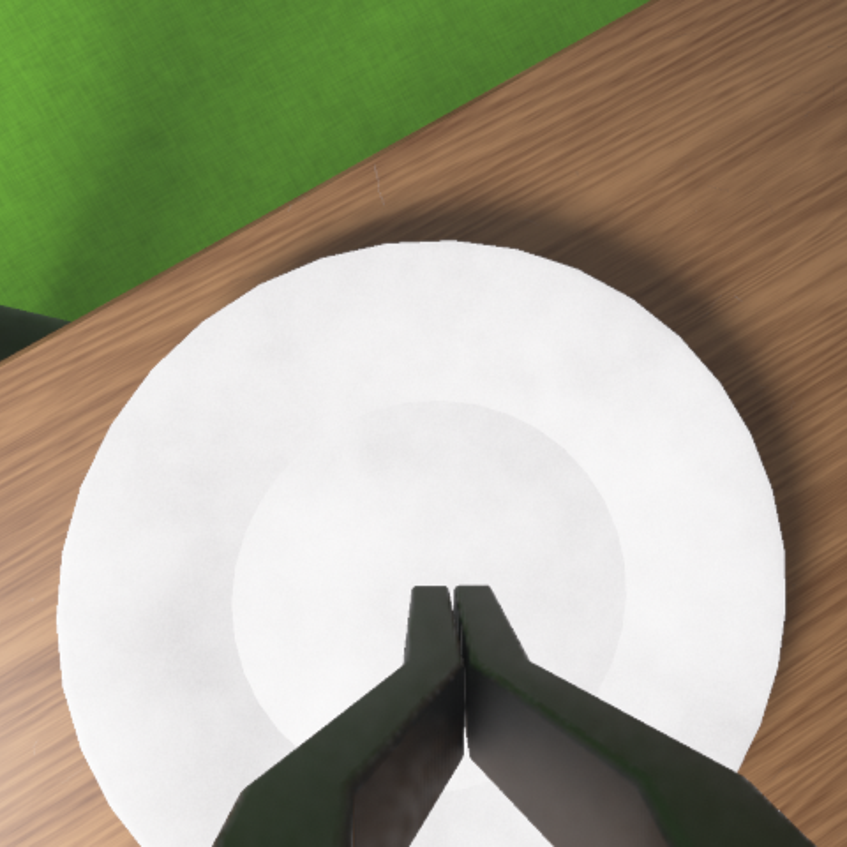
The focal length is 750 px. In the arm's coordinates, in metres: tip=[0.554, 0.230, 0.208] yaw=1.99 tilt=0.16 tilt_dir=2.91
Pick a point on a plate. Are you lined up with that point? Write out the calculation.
Plate: at (394, 484)
Going straight down, the gripper lands at: (376, 495)
Gap right in the picture ≈ 0.006 m
Gap up in the picture ≈ 0.003 m
Picture right, in the arm's axes = (cos(yaw), sin(yaw)) = (cos(1.99), sin(1.99)) = (-0.407, 0.913)
Picture up, in the arm's axes = (-sin(yaw), cos(yaw)) = (-0.913, -0.407)
Move = gap right × picture right + gap up × picture up = 0.006 × (-0.407, 0.913) + 0.003 × (-0.913, -0.407) = (-0.005, 0.004) m
New position = tip + move = (0.554, 0.230) + (-0.005, 0.004) = (0.549, 0.234) m
Length of the move = √((-0.005)² + 0.004²) = 0.006 m
Lined up (within 0.02 m)? 0.006 < 0.02, so yes
